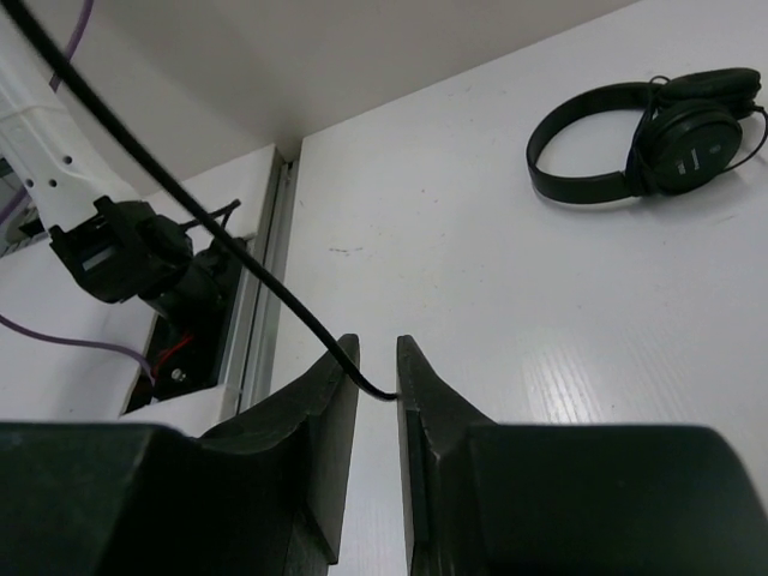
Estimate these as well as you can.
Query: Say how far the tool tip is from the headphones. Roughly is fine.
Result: around 303 millimeters
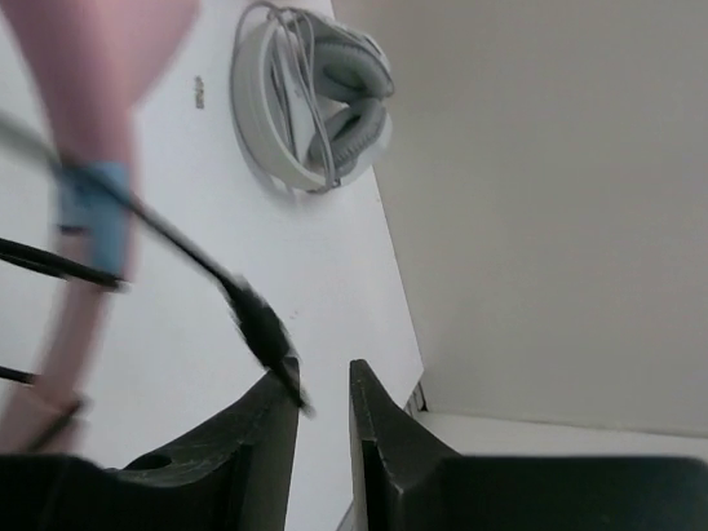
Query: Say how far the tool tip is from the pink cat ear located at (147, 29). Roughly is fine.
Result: around 96 millimeters
